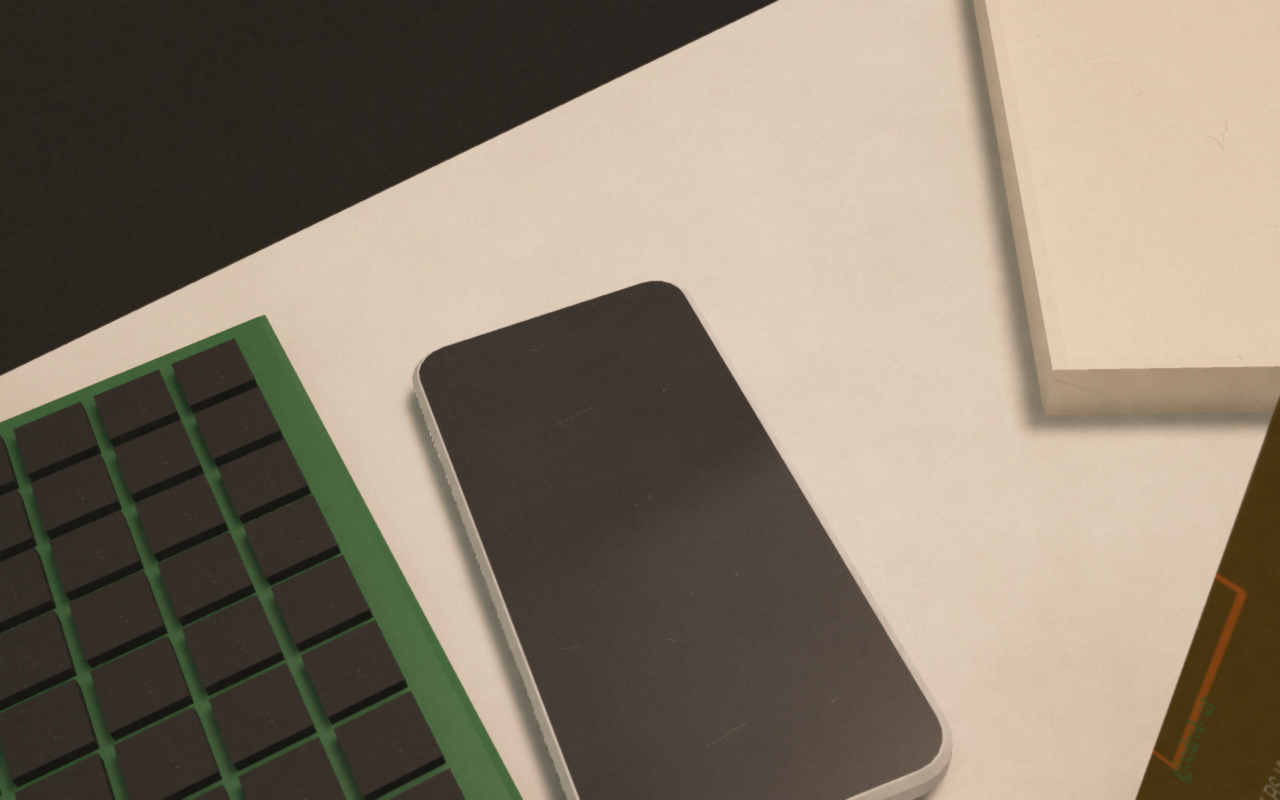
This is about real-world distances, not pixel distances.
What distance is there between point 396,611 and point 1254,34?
0.982ft

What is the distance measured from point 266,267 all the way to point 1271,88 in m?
0.28

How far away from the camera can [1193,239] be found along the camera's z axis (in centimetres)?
36.0

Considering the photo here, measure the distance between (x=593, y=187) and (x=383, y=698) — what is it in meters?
0.17

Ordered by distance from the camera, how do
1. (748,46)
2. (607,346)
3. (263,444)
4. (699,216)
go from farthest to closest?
(748,46)
(699,216)
(607,346)
(263,444)

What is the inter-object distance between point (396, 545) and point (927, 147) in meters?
0.19

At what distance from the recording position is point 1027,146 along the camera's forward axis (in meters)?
0.39

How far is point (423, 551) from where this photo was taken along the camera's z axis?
1.046 feet

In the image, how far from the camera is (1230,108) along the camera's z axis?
0.39 m

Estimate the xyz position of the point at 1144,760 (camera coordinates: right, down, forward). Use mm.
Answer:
(95, 68, 270)

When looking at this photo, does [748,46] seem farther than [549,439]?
Yes

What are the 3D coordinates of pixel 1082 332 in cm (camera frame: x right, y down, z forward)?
(10.6, -1.6, 34.2)

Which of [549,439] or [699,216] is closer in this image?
[549,439]

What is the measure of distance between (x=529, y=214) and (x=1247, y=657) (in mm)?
265

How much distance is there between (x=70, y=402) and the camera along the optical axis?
340 mm

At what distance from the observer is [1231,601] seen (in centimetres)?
15.8

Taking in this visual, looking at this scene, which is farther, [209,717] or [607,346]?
[607,346]

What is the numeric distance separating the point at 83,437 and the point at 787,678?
170 millimetres

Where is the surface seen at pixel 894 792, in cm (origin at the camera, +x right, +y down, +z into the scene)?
(4.7, 7.2, 26.3)

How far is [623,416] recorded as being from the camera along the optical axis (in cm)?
33.0

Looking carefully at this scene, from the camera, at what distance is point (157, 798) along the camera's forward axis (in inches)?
10.40

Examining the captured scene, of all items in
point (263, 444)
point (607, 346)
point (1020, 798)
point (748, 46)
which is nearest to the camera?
point (1020, 798)

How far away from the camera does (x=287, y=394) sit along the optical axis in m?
0.34
